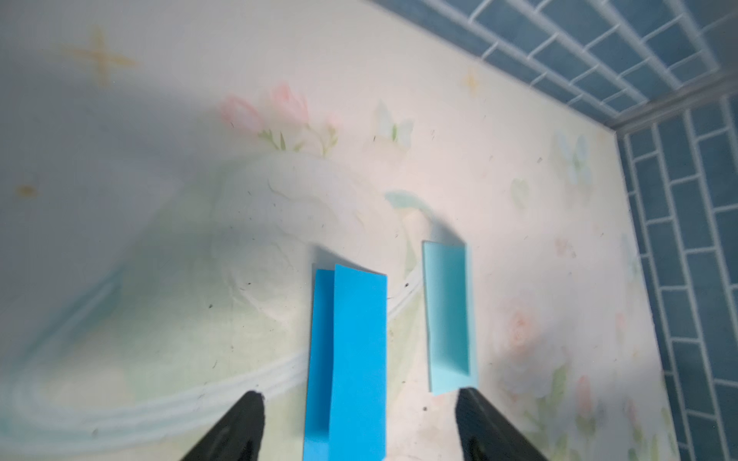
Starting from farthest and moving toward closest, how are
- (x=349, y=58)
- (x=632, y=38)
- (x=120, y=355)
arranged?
(x=632, y=38)
(x=349, y=58)
(x=120, y=355)

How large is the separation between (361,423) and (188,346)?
0.360ft

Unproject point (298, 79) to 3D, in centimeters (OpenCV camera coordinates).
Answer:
(-4.5, -11.3, 18.6)

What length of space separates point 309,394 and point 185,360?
7.2cm

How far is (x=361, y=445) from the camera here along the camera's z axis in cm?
16.0

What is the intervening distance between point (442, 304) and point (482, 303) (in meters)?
0.055

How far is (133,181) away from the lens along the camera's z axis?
5.23 inches

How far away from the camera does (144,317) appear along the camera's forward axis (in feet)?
0.421

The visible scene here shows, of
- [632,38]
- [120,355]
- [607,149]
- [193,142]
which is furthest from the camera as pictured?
[607,149]

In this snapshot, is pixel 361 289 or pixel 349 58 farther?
pixel 349 58

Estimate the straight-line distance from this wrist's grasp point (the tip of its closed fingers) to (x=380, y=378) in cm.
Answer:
9.0

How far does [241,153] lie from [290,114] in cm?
4.5

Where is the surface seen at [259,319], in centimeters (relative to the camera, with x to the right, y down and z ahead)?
(-6.0, 4.0, 15.3)

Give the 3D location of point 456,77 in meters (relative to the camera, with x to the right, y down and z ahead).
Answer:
(0.104, -0.174, 0.282)

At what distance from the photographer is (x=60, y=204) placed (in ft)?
0.389

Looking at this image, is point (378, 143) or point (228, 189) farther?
point (378, 143)

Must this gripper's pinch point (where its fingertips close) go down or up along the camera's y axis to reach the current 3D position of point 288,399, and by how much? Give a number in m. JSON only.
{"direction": "down", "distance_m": 0.035}

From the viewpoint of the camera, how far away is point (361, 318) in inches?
6.95

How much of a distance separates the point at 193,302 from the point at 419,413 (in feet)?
0.581

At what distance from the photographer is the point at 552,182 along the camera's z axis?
36.2 cm

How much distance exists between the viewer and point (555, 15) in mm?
297

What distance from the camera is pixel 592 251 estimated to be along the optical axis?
15.65 inches

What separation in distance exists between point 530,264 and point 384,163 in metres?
0.222

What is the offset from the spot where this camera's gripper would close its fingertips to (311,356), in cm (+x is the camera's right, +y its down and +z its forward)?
(-3.1, 1.5, 6.9)

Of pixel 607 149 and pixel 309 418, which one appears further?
pixel 607 149

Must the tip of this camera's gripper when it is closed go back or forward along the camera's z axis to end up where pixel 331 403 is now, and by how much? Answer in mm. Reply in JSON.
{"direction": "forward", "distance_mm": 60}

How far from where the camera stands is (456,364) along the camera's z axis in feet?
0.745
